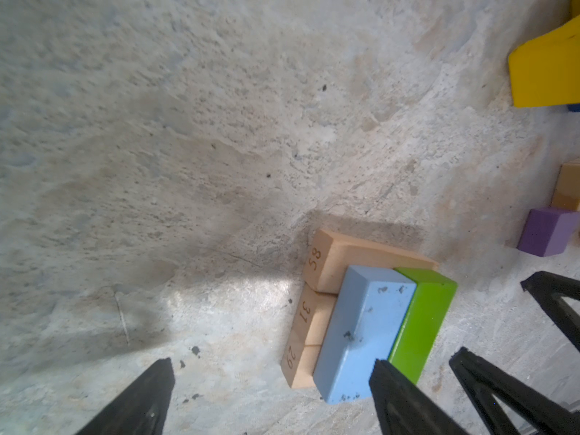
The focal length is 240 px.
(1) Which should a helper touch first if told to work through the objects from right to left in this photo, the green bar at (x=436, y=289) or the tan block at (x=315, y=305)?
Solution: the green bar
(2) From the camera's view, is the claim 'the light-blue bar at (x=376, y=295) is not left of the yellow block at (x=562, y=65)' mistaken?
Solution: yes
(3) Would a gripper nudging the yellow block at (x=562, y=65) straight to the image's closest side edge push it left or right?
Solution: right
